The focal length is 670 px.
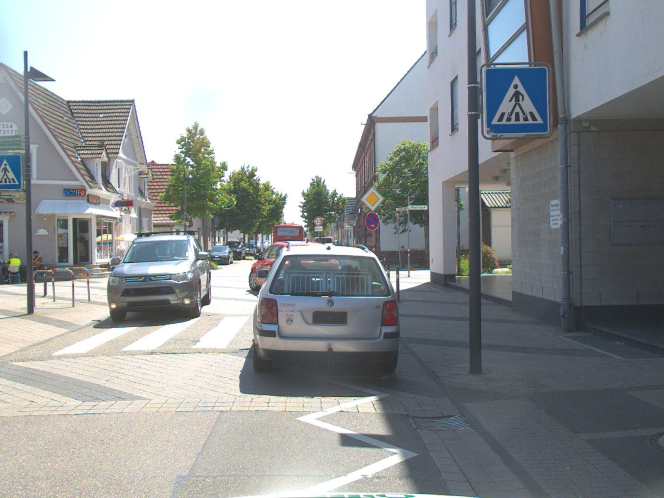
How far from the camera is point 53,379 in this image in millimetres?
7838

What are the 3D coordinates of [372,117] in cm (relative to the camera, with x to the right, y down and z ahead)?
(270, -839, 4480)

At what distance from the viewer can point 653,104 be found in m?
9.57

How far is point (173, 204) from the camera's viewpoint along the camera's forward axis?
51851 mm

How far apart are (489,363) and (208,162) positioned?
37799 mm

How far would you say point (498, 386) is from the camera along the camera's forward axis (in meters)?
7.32

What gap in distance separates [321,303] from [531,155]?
23.3 feet

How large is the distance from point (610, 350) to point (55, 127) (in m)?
29.9

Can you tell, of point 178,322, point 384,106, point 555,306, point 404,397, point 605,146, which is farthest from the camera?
point 384,106

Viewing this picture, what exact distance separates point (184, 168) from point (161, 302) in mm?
33577

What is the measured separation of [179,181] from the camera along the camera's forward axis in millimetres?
44014

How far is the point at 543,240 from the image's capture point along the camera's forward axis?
475 inches

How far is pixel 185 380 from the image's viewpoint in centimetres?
754

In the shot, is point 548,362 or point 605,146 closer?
point 548,362

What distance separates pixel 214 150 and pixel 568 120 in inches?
1440

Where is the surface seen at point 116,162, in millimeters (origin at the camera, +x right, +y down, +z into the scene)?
(-11711, -4492, 36355)

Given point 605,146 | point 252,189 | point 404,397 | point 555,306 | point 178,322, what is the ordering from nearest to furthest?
point 404,397
point 605,146
point 555,306
point 178,322
point 252,189

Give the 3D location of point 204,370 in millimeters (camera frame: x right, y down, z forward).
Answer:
(-1547, 1410, 8150)

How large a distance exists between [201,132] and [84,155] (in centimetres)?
1294

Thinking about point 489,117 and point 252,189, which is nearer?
point 489,117

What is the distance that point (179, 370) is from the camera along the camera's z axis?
7.97 metres

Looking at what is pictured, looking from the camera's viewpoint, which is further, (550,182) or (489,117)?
(550,182)

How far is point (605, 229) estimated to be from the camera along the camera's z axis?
1054 cm
